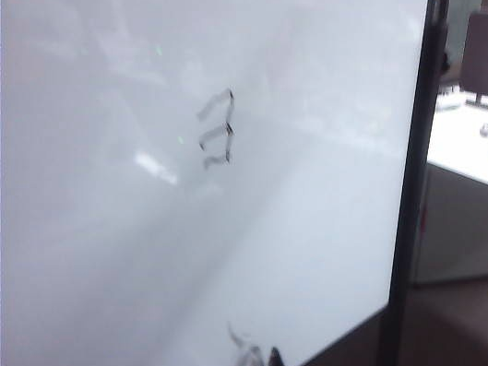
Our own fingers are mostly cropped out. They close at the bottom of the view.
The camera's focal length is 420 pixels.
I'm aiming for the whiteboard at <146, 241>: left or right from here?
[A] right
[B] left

B

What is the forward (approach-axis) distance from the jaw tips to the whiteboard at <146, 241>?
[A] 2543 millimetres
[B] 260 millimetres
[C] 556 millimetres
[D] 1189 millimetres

B

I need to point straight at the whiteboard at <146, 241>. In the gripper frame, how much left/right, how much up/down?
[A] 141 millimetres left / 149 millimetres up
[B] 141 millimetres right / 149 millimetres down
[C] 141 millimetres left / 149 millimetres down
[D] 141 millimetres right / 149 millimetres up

C

